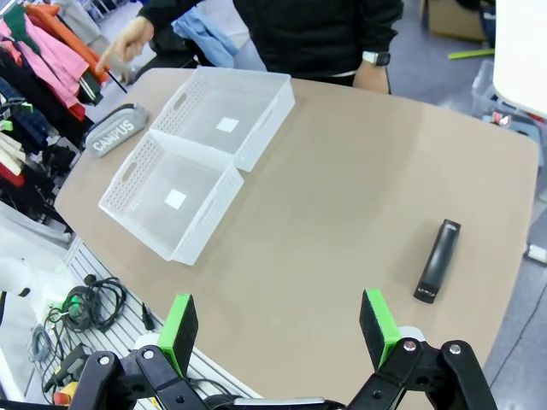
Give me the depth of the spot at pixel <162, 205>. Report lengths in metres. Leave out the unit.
0.660

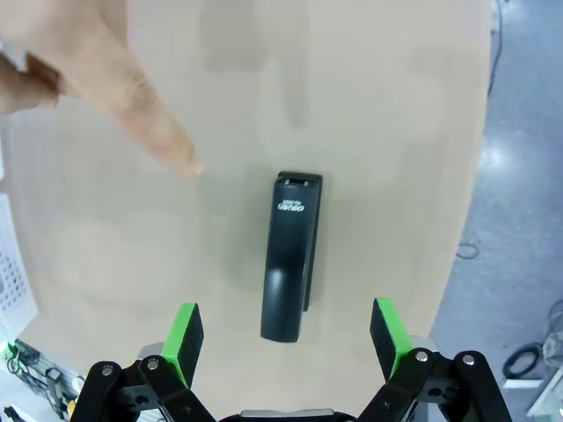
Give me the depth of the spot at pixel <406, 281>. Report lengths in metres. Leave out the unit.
0.248

